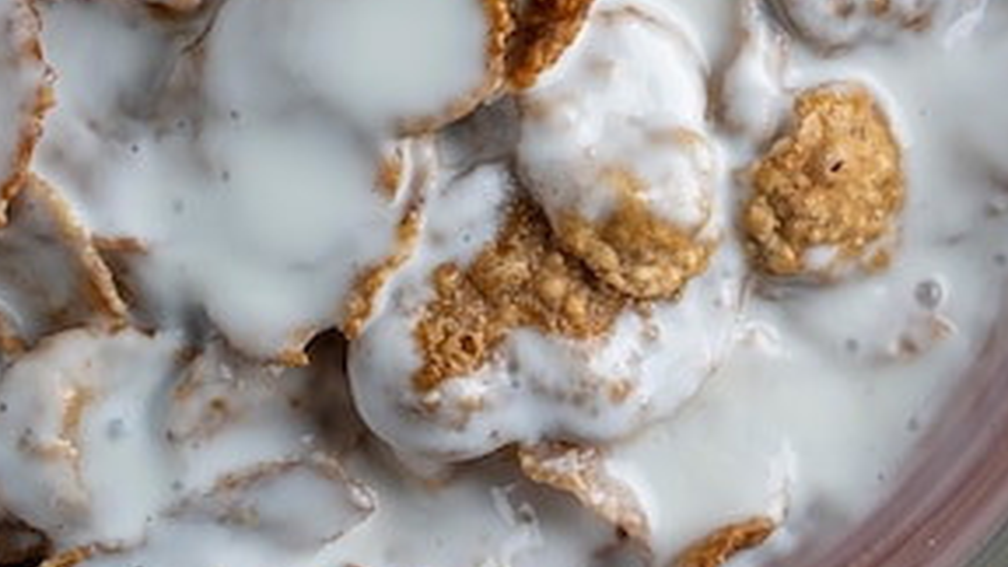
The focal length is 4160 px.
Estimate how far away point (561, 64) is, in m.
0.368
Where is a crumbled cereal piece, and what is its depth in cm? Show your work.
Pixel: (523, 337)
Opposite edges: (358, 334), (729, 341)
Apparent size = sqrt((729 - 358)^2 + (341 - 334)^2) = 371 px
Real size ≈ 3.3 cm
Depth = focal length * real size / apparent size = 4160 * 3.3 / 371 = 37.0 cm
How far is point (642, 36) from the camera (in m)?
0.371
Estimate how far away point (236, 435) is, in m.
0.370
